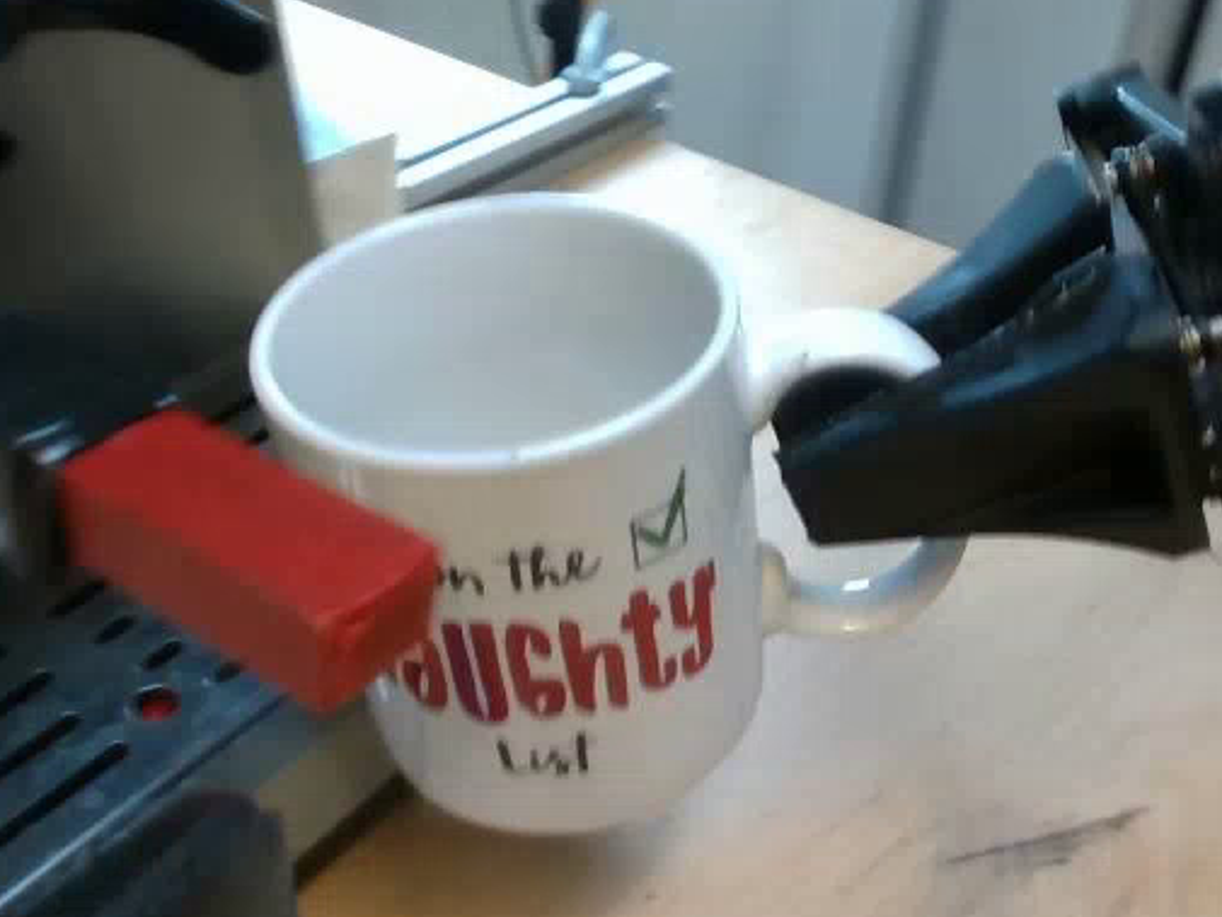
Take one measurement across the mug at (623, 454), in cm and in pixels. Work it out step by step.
Actual size: about 11.4 cm
Edges: (528, 194), (731, 746)
Apparent size = sqrt((731 - 528)^2 + (746 - 194)^2) = 588 px
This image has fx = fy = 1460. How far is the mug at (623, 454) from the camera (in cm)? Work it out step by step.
Distance from the camera = focal length * actual size / apparent size = 1460 * 11.4 / 588 = 28.3 cm
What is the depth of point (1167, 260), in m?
0.252
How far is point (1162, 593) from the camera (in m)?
0.510
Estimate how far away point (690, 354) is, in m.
0.271
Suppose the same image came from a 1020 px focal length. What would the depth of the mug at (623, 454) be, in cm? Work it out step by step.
Distance from the camera = focal length * actual size / apparent size = 1020 * 11.4 / 588 = 19.8 cm
